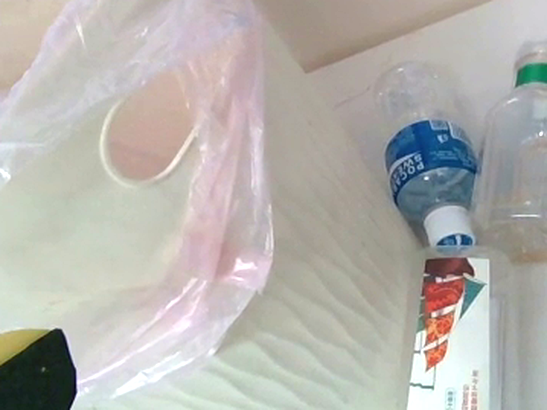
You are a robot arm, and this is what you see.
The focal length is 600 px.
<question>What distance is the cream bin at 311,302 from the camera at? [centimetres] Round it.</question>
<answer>30</answer>
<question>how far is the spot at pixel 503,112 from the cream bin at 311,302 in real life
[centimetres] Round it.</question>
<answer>19</answer>
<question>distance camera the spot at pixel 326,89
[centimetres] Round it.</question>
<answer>60</answer>
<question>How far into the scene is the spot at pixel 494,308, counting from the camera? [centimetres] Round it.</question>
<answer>32</answer>
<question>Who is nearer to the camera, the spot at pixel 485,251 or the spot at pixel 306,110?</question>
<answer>spot at pixel 306,110</answer>
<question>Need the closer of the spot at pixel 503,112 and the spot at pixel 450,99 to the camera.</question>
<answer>spot at pixel 503,112</answer>
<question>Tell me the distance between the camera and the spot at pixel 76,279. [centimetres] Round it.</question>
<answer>21</answer>
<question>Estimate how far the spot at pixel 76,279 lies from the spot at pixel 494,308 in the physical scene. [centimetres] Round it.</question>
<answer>22</answer>
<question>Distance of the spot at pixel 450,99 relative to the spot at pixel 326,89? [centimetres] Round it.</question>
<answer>15</answer>
